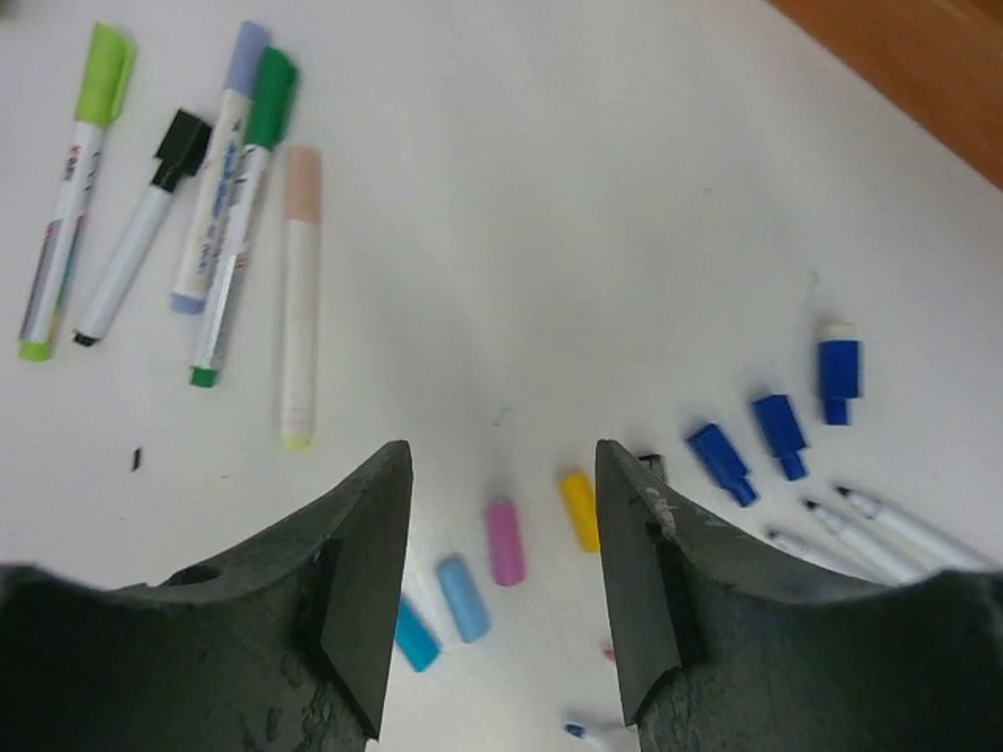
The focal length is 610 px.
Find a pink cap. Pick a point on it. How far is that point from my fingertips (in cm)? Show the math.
Where the fingertips would meet: pixel (501, 454), depth: about 14.9 cm
Pink cap: pixel (503, 520), depth: about 23.7 cm
Forward = object depth - fingertip depth = 23.7 - 14.9 = 8.8 cm
Right of the fingertips: about 0.0 cm
Down from the fingertips: about 3.7 cm
Straight-line distance = sqrt(forward^2 + right^2 + down^2) = sqrt(8.8^2 + 0.0^2 + 3.7^2) = 9.5 cm
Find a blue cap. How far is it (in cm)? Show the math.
Position in the image: (712, 447)
Edge pixels: (700, 430), (751, 503)
Span in the image = sqrt((751 - 700)^2 + (503 - 430)^2) = 89 px
Real span: about 3.4 cm
Depth = focal length * real span / span in the image = 610 * 3.4 / 89 = 23.3 cm
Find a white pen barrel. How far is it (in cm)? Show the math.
Position in the image: (148, 218)
Edge pixels: (84, 344), (161, 190)
Span in the image = sqrt((161 - 84)^2 + (344 - 190)^2) = 172 px
Real span: about 7.0 cm
Depth = focal length * real span / span in the image = 610 * 7.0 / 172 = 24.8 cm
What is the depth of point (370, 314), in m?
0.25
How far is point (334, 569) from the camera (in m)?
0.08
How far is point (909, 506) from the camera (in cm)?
24.1
